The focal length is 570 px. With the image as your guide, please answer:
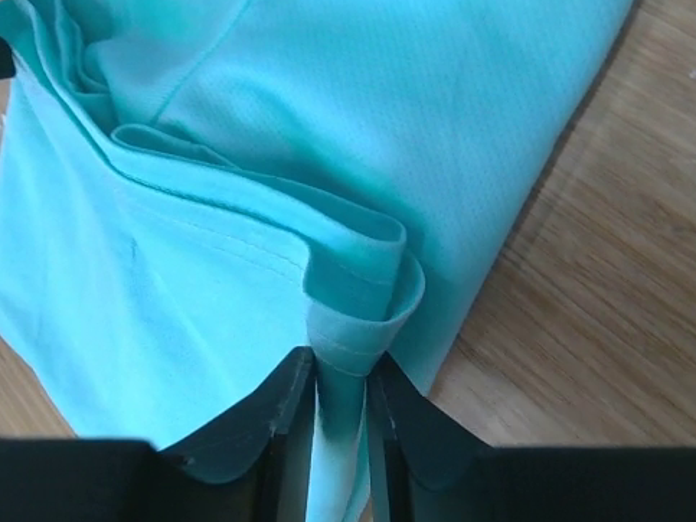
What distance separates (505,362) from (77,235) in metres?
0.187

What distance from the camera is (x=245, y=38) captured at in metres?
0.158

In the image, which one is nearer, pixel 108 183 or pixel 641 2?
pixel 641 2

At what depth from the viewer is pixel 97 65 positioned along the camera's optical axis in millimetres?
199

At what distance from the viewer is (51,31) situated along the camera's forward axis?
0.677 ft

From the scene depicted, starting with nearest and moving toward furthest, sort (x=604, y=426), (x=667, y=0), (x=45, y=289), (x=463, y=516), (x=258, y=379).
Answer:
(x=463, y=516) → (x=667, y=0) → (x=604, y=426) → (x=258, y=379) → (x=45, y=289)

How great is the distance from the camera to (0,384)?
36.6cm

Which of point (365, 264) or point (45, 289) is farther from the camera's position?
point (45, 289)

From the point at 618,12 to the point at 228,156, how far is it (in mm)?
105

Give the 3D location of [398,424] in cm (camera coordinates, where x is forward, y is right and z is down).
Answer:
(9.1, 0.8, 2.7)

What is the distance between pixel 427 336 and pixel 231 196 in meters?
0.067

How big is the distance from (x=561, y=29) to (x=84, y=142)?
0.154m

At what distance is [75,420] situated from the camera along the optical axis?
267mm

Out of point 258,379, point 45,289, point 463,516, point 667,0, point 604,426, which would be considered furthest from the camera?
point 45,289

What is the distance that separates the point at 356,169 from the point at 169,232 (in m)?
0.075

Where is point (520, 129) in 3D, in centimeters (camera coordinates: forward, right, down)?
(12.8, 3.9, -2.9)

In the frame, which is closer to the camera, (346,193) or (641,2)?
(641,2)

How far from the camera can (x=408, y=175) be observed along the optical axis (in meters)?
0.139

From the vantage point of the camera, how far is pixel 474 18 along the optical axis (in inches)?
5.05

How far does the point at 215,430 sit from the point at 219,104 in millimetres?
105

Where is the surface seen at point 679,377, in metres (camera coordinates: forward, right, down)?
(0.123, 0.074, 0.026)

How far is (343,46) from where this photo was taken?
0.474 ft

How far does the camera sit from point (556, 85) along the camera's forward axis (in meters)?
0.123
